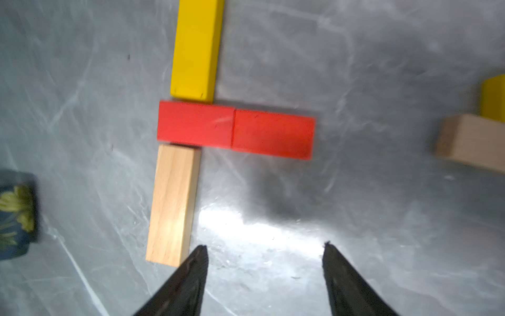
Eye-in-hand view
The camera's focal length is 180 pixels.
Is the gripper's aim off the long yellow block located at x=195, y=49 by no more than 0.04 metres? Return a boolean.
false
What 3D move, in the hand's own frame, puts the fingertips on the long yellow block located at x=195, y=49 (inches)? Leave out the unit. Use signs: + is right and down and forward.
-1.9, -3.7, 3.6
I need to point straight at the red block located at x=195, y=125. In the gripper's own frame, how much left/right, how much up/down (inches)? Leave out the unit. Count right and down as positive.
-1.9, -1.8
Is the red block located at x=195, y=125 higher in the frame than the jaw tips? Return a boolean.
true
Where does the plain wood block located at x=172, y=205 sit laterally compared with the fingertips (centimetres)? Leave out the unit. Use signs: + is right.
-6.9
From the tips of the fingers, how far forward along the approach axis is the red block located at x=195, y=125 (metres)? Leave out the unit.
0.068
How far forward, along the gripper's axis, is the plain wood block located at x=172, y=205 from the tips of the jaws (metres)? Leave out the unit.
0.046
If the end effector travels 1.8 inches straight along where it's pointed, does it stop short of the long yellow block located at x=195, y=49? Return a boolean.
true
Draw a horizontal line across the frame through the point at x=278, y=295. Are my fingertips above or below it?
above
